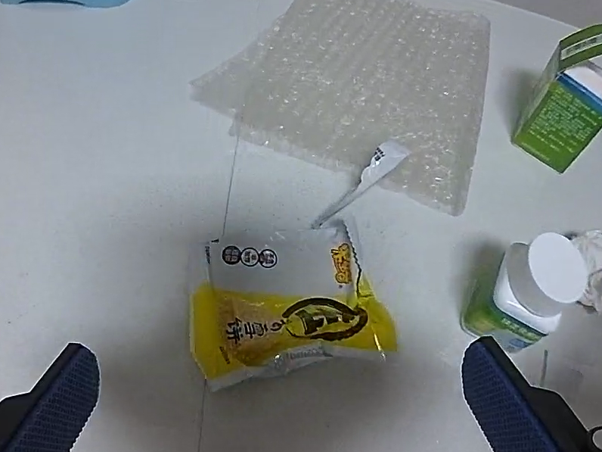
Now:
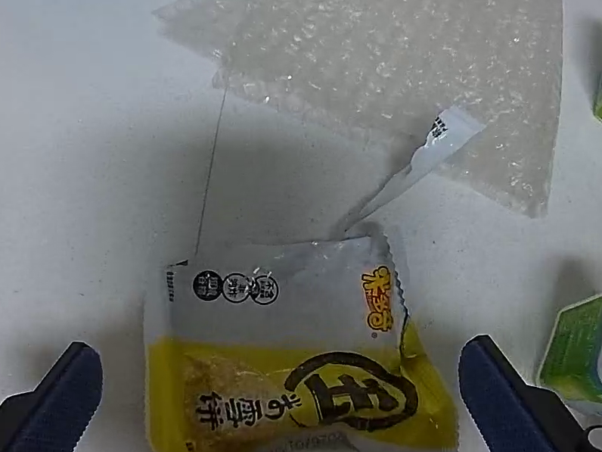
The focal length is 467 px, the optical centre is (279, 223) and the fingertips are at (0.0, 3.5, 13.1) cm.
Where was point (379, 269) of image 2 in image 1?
[342, 245]
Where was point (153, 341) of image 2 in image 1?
[195, 289]
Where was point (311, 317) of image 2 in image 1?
[298, 275]
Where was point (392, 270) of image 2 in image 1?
[351, 246]
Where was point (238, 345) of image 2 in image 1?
[251, 292]
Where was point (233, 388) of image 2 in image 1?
[249, 316]
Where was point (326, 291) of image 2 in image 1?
[307, 259]
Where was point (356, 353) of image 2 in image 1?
[329, 298]
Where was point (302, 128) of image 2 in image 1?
[290, 161]
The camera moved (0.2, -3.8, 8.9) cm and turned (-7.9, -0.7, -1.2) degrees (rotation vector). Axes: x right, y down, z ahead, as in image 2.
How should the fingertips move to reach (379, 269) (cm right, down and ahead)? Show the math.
Match in image 1: (342, 245)
Lens distortion: small
Without the rotation = (342, 245) rotated by (7.9, 0.7, 1.2) degrees = (348, 182)
Parallax in y = 182 - 269 = -87 px
Pixels from centre = 182 - 223 = -41 px
Depth = (focal length * move down - pixels from centre * move ahead) / parallax = (467 * (-3.8) - (-41) * 8.9) / (-87) = (-1774.6 - (-364.9)) / (-87) = -1409.7 / (-87) = 16.2 cm
Right of the camera = (x - centre x) * depth / focal length = (379 - 279) * 16.2 / 467 = 3.5 cm
Down from the camera = (y - centre y) * depth / focal length = (269 - 223) * 16.2 / 467 = 1.6 cm
Offset = (right, down, depth) - fingertips = (3.5, 1.6, 16.2) - (0.0, 3.5, 13.1) = (3.5, -1.9, 3.1) cm
Between the fingers? no
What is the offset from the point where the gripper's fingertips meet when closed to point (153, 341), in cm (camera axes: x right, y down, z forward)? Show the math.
Match in image 1: (195, 289)
Lens distortion: small
Without the rotation = (195, 289) rotated by (7.9, 0.7, 1.2) degrees = (201, 222)
Parallax in y = 222 - 341 = -119 px
Pixels from centre = 222 - 223 = -1 px
Depth = (focal length * move down - pixels from centre * move ahead) / parallax = (467 * (-3.8) - (-1) * 8.9) / (-119) = (-1774.6 - (-8.9)) / (-119) = -1765.7 / (-119) = 14.8 cm
Right of the camera ≈ -4.2 cm
Down from the camera ≈ 3.9 cm
Offset = (right, down, depth) - fingertips = (-4.2, 3.9, 14.8) - (0.0, 3.5, 13.1) = (-4.2, 0.4, 1.7) cm
Between the fingers? no
